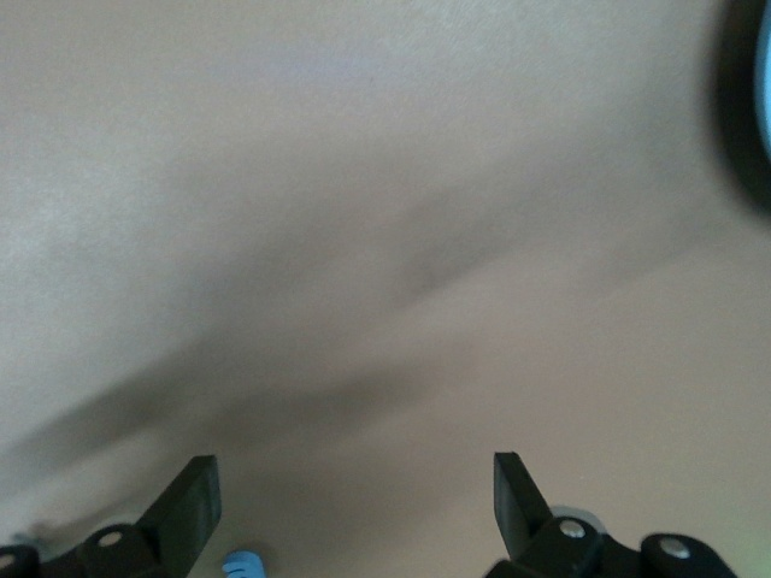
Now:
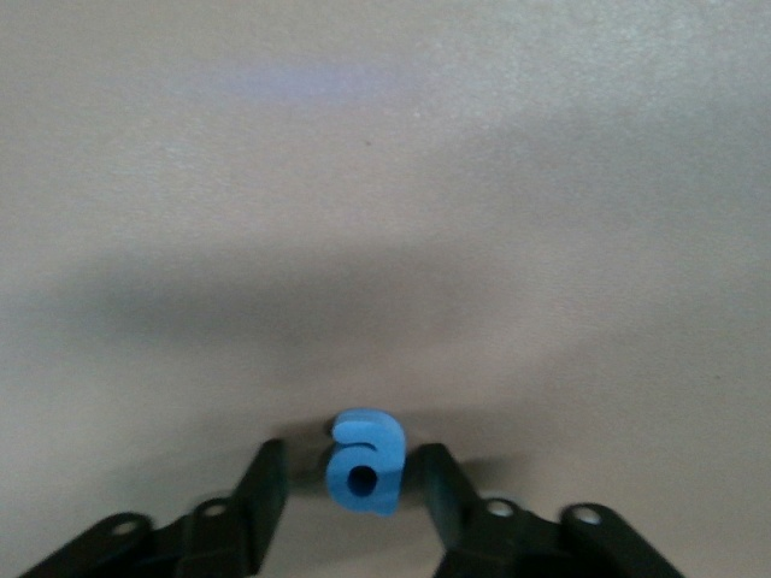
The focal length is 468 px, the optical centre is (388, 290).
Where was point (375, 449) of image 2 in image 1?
[244, 569]
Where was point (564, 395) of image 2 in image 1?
[322, 527]
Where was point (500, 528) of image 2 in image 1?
on the gripper
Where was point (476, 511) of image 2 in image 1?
on the gripper
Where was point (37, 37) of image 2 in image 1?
[25, 454]
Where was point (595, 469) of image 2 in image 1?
[350, 549]
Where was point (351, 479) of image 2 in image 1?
out of view
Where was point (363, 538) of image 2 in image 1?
out of view
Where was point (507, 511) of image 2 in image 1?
on the gripper
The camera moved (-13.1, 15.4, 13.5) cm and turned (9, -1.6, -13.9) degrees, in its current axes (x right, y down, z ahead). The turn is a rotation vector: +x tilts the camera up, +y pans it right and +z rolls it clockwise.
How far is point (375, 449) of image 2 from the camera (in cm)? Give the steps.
Same point in image 1: (244, 569)
Lens distortion: small
Corrected for the turn = (244, 569) rotated by (-9, 1.6, 13.9) degrees = (165, 627)
Shift in x = 165 - 375 = -210 px
Pixels from centre = 165 - 388 = -223 px
Depth = (focal length · move right - pixels from centre · move ahead) / shift = (468 · (-13.1) - (-223) · 13.5) / (-210) = (-6130.8 - (-3010.5)) / (-210) = -3120.3 / (-210) = 14.9 cm
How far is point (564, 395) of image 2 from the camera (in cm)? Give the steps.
Same point in image 1: (322, 527)
Lens distortion: small
Corrected for the turn = (322, 527) rotated by (-9, 1.6, 13.9) degrees = (260, 601)
Shift in x = 260 - 564 = -304 px
Pixels from centre = 260 - 388 = -128 px
Depth = (focal length · move right - pixels from centre · move ahead) / shift = (468 · (-13.1) - (-128) · 13.5) / (-304) = (-6130.8 - (-1728)) / (-304) = -4402.8 / (-304) = 14.5 cm
